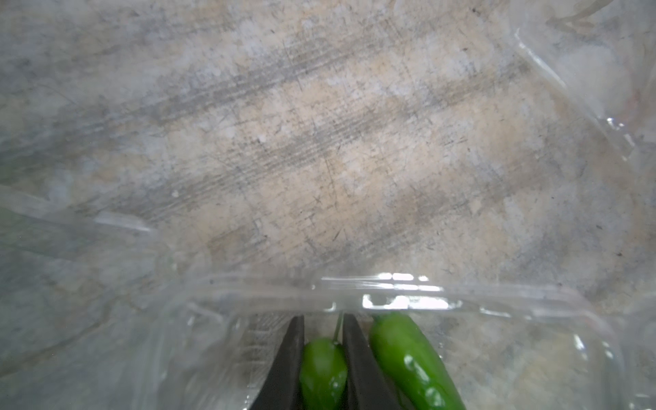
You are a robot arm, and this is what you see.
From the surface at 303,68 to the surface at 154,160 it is 81 mm.
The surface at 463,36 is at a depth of 136 mm.
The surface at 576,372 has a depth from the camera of 128 mm.
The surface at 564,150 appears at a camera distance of 140 mm.
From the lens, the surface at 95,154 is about 99 mm away.
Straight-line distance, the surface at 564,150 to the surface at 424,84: 97 mm.
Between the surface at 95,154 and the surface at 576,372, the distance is 265 mm.
